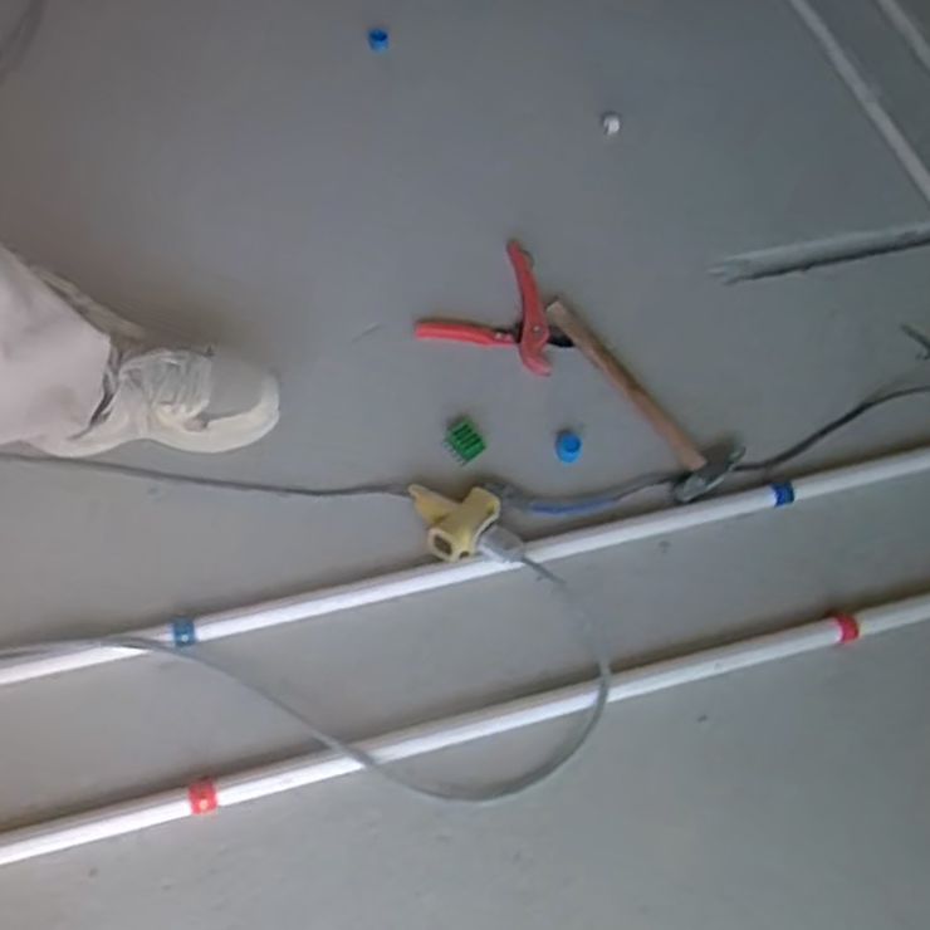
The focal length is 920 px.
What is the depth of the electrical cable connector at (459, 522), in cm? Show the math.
Edges: (413, 502), (500, 502)
Physical span across the line of sight: about 9.7 cm
Span in pixels = 500 - 413 = 87 px
Distance = focal length * physical span / span in pixels = 920 * 9.7 / 87 = 102.6 cm
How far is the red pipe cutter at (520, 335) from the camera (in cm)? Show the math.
Edges: (416, 336), (521, 244)
Physical span across the line of sight: about 17.9 cm
Span in pixels = sqrt((521 - 416)^2 + (336 - 244)^2) = 140 px
Distance = focal length * physical span / span in pixels = 920 * 17.9 / 140 = 117.6 cm
